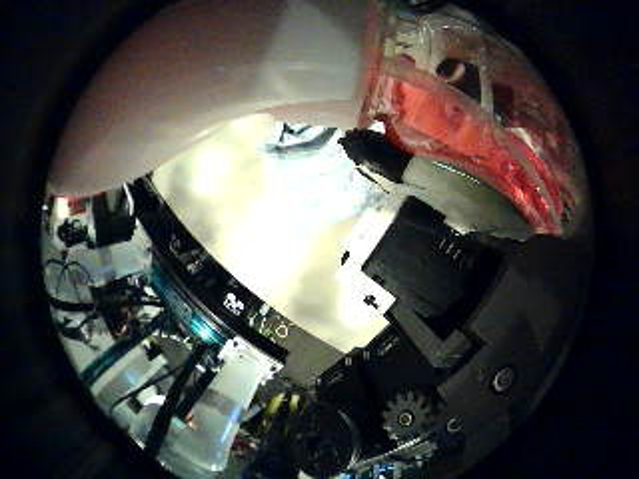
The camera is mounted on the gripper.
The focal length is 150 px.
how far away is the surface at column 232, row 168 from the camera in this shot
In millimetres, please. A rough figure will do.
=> 280 mm
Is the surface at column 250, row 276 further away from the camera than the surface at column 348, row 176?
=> yep
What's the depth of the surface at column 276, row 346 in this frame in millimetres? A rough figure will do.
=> 327 mm
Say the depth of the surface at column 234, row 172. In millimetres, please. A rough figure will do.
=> 281 mm
